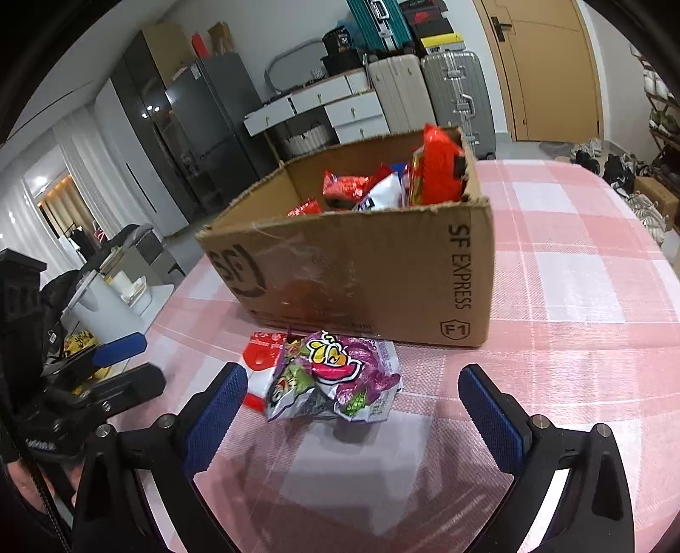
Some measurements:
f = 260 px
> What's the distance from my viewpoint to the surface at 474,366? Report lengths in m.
0.101
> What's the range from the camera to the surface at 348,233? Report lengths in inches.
4.5
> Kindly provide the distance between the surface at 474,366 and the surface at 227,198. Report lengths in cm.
256.5
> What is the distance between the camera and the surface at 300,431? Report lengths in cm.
15.3
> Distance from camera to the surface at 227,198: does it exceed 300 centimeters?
No
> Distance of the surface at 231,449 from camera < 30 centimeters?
Yes
